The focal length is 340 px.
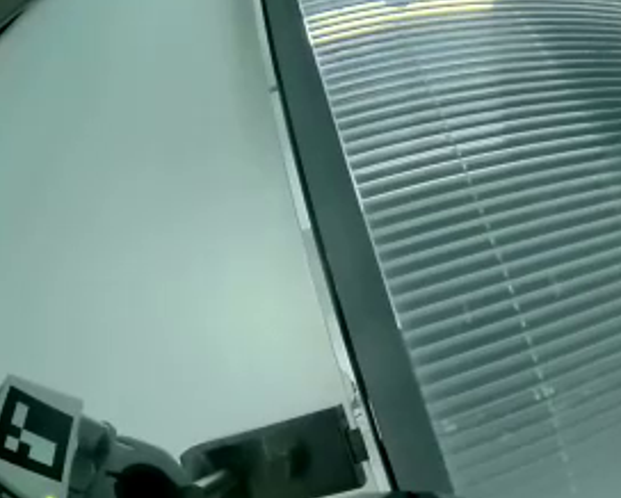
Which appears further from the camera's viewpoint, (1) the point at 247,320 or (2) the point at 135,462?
(1) the point at 247,320

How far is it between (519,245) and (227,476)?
403 millimetres

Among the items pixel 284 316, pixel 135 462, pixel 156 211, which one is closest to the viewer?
pixel 135 462

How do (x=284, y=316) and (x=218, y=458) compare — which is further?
(x=284, y=316)

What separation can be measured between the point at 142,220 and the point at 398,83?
15.95 inches

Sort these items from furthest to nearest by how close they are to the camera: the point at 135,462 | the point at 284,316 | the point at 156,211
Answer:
the point at 156,211 → the point at 284,316 → the point at 135,462

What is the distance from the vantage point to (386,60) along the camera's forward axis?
19.58 inches

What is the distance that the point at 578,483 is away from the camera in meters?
0.255

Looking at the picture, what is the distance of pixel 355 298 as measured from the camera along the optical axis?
0.372 m

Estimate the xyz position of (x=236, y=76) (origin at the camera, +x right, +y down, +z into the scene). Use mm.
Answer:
(-125, -273, 555)

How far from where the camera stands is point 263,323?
416 millimetres

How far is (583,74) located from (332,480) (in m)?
0.667

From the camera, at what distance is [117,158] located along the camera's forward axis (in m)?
0.546

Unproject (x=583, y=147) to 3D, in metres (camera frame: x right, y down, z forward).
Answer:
(0.374, -0.166, 0.392)

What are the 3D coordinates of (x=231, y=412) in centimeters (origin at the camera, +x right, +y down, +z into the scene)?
(-10.1, 18.8, 38.9)

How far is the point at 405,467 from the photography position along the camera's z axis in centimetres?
30.2

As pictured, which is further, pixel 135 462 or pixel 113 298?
pixel 113 298

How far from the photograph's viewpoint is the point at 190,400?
0.403 m

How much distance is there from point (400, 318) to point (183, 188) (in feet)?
1.136

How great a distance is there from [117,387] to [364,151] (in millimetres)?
443

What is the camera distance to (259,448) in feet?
0.861

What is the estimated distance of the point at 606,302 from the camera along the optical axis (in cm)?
32.1

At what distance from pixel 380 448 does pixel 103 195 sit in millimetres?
529
